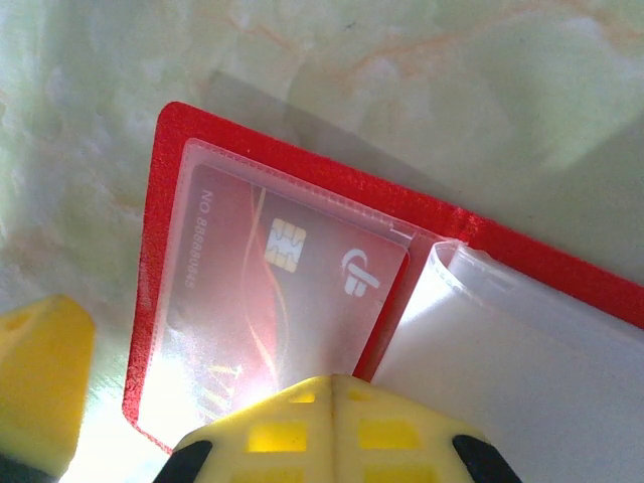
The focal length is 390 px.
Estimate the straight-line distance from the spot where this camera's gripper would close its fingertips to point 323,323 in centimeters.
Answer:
1.7

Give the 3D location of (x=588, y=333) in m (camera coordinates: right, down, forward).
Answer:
(0.046, 0.016, 0.068)

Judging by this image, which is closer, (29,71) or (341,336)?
(341,336)

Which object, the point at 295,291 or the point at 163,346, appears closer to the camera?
the point at 295,291

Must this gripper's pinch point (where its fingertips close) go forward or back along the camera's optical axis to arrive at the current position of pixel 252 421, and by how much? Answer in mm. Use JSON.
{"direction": "back", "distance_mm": 22}

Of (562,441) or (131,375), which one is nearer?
(562,441)

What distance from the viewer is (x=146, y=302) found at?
0.392ft

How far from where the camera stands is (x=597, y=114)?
65 millimetres

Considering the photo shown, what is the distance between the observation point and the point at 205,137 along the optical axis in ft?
0.308

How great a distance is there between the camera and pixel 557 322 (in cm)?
7.0

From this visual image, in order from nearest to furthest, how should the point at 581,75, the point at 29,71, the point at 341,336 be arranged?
the point at 581,75 < the point at 341,336 < the point at 29,71

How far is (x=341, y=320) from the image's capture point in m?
0.092

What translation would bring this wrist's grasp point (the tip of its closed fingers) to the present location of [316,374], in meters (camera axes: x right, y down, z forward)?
(-0.004, -0.002, 0.008)

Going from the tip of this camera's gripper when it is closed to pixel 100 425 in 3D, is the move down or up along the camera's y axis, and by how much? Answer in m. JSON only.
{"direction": "down", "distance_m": 0.044}

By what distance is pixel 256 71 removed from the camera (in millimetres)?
97

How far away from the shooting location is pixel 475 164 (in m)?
0.076

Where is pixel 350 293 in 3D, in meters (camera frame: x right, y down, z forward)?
(0.006, 0.012, 0.090)

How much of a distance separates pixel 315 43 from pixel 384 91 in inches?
0.81

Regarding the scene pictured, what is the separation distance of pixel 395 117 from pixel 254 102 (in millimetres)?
38

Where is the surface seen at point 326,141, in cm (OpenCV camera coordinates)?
(0.0, -2.3, 9.1)

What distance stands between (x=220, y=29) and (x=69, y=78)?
7.4 cm

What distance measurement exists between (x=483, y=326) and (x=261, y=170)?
58 millimetres

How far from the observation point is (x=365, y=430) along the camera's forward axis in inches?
2.80

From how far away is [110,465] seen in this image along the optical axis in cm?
17.3

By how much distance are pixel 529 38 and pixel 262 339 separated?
89mm

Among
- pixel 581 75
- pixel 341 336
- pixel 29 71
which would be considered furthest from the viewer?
pixel 29 71
